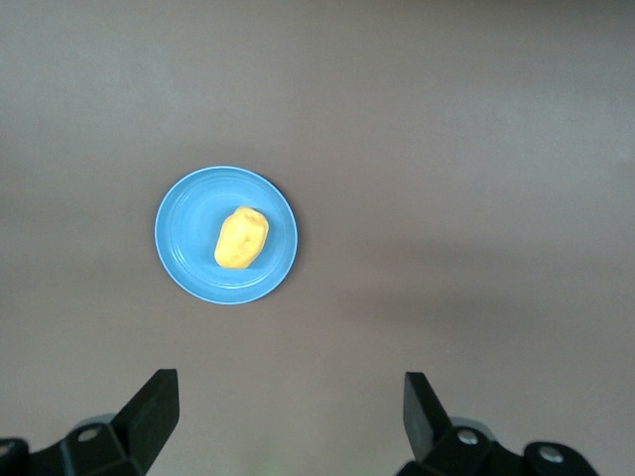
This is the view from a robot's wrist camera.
1. In the camera image, with column numbers increasing rightward, does the yellow potato have a smaller or larger column number than the gripper?
Smaller.
2. Suppose the picture were reflected as in a mirror. Where would the gripper sit relative to the yellow potato, left or right?
Left.
